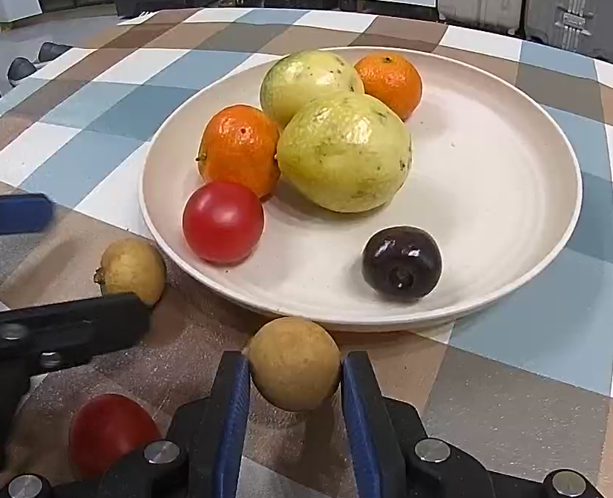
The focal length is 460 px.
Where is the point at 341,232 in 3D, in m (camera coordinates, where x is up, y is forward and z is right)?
(0.007, 0.206, 0.016)

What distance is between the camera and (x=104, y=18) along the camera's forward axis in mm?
2282

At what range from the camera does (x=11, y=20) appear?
268.7 cm

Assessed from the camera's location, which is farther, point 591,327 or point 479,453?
point 591,327

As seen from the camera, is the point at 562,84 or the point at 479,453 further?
the point at 562,84

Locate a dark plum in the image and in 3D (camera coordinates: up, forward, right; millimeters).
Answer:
(402,262), at (-5, 163, 35)

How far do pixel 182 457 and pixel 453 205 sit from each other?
0.176m

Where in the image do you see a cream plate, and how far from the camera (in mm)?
(495, 158), 231 mm

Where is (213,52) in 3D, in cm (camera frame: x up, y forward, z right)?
(17.7, 37.8, -8.3)

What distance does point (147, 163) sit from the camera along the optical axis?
0.211m

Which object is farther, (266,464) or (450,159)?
(450,159)

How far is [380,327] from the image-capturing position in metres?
0.144

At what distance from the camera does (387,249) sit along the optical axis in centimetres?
16.5

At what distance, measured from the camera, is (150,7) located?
6.726 ft

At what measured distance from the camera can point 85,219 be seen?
9.25 inches

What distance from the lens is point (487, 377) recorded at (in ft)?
0.505

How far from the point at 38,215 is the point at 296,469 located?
0.615 ft

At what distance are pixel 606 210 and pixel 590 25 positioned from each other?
153.6 cm

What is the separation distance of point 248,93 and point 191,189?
8.3cm
